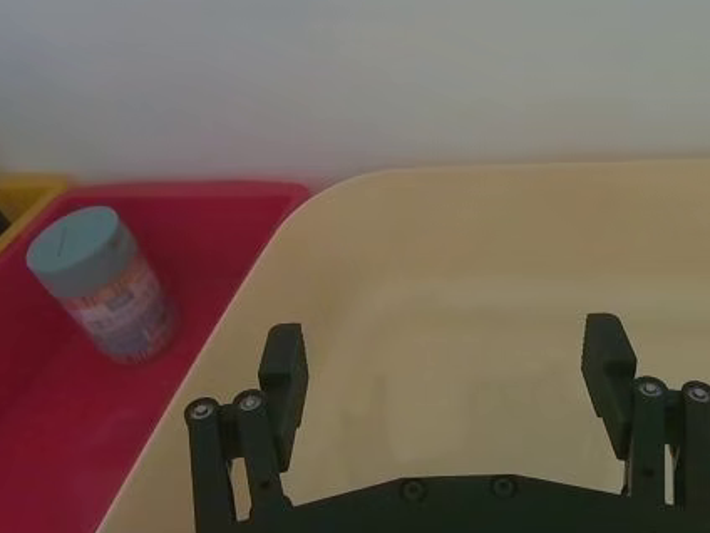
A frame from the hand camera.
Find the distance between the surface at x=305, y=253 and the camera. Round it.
About 34 cm
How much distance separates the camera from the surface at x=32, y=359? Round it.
About 40 cm
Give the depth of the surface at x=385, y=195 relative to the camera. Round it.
About 34 cm
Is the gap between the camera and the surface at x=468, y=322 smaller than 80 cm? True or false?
True
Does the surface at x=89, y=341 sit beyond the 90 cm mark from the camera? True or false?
False
